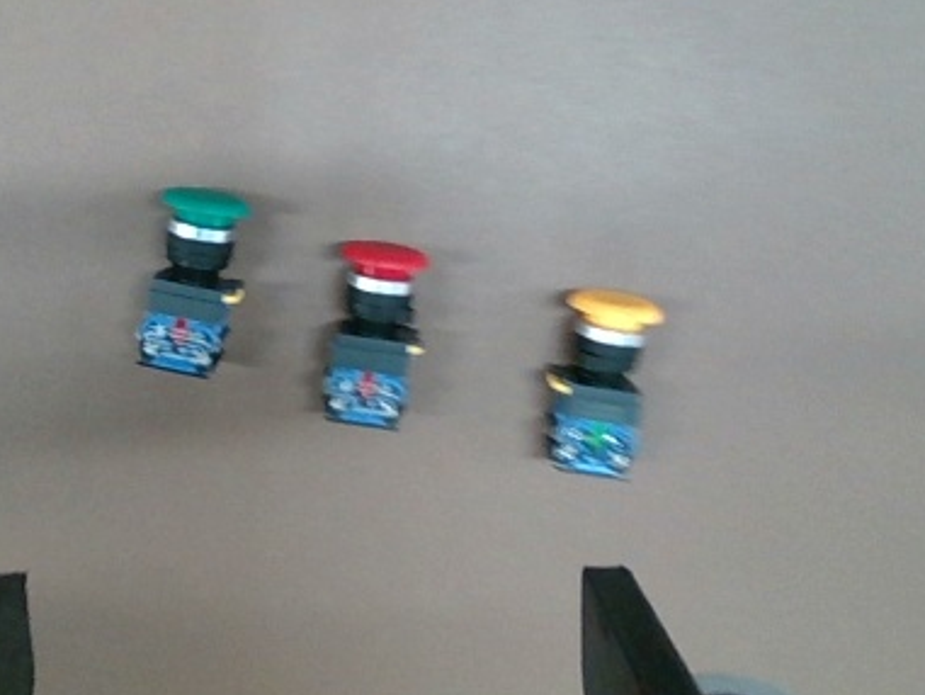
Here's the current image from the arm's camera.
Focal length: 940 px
**Question:** If I wanted my jaws lined up with the green-capped button @ (197,205), how far would I slide sideways? Round it.
**Answer:** Left 2 inches.

**Question:** which way in the cam pic up or down so the jaws face the red-capped button @ (375,258)
**Answer:** Up.

**Question:** Measure how far the green-capped button @ (197,205) sits above or below the gripper's centerline in the wrist view. Round it.
**Answer:** Up 2 inches.

**Question:** Teleop check — nudging the hand 20 inches forward, would it still be short of the red-capped button @ (375,258)?
**Answer:** No.

